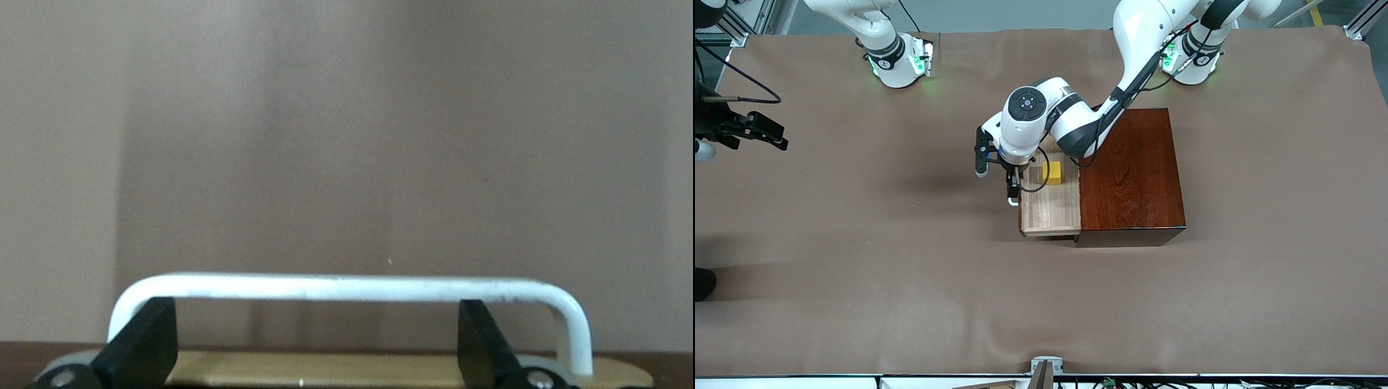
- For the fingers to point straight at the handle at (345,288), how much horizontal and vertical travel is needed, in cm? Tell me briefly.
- Approximately 1.0 centimeters to the right and 0.8 centimeters up.
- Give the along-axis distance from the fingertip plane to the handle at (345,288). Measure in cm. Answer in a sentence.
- The handle at (345,288) is 1.3 centimeters ahead.
